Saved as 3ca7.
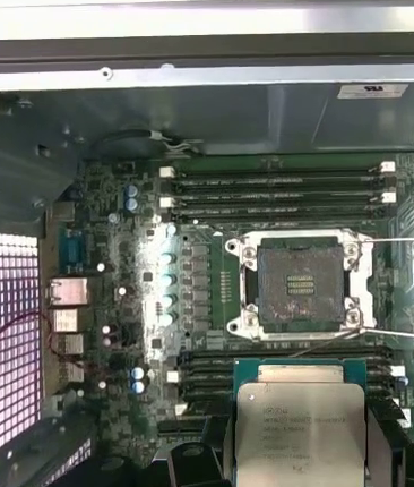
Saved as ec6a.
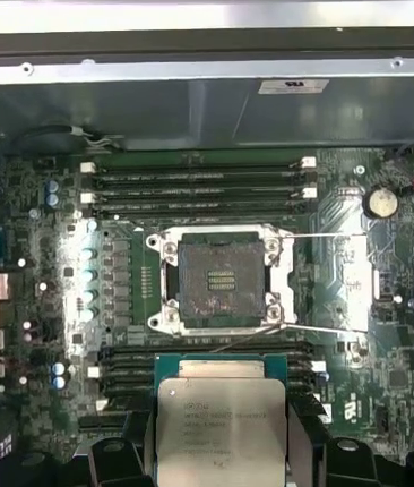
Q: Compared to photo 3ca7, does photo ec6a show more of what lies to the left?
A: No.
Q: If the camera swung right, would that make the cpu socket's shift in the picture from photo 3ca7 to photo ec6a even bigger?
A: Yes.
